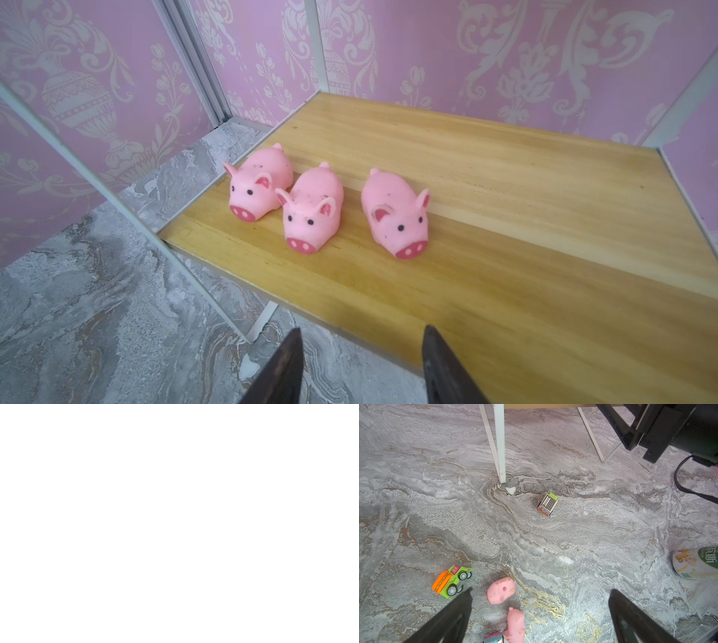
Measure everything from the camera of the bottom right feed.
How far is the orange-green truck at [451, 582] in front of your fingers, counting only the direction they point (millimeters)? 85 millimeters
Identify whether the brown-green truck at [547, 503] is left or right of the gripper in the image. Right
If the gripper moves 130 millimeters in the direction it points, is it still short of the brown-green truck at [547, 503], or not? Yep
